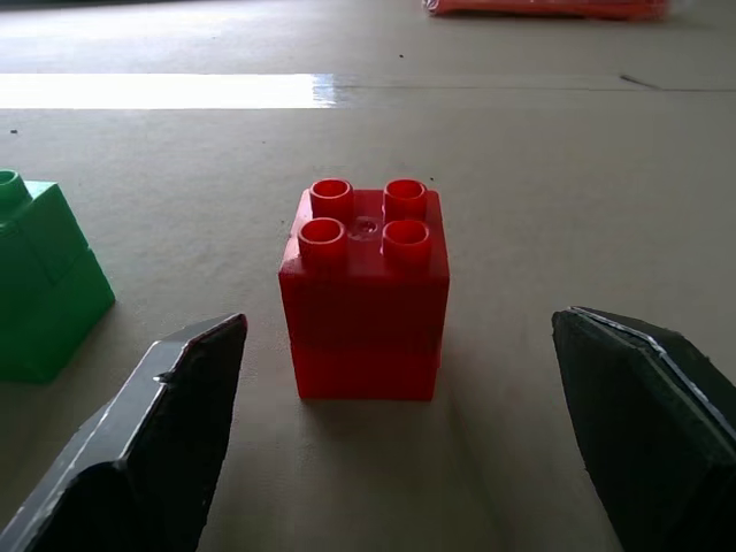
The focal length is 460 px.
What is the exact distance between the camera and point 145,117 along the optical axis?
0.231 m

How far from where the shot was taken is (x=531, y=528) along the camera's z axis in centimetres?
8.1

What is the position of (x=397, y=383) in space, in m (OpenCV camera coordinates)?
(0.008, 0.024, 0.101)

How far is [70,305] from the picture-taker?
113mm

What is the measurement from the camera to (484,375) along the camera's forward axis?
0.107 meters

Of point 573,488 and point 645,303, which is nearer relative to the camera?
point 573,488

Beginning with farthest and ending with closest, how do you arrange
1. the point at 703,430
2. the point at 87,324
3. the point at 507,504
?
the point at 87,324 → the point at 507,504 → the point at 703,430

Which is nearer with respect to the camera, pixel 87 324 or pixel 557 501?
pixel 557 501

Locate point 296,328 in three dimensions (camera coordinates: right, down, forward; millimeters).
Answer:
(-13, 11, 93)

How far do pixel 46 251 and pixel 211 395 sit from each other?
2.30 inches

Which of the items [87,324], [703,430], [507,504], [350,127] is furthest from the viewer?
[350,127]

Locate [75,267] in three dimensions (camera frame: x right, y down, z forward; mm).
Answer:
(-72, -2, 113)

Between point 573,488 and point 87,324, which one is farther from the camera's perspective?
point 87,324

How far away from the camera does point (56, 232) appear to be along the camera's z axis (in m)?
0.105

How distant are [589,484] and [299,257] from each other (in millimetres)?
72

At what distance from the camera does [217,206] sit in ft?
0.546

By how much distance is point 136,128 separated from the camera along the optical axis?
0.730ft

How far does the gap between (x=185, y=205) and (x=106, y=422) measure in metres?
0.120

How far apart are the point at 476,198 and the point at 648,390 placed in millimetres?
110

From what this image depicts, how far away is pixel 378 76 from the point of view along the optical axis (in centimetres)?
27.1

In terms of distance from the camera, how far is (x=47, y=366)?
0.107 meters

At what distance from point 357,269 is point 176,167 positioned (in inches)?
5.38
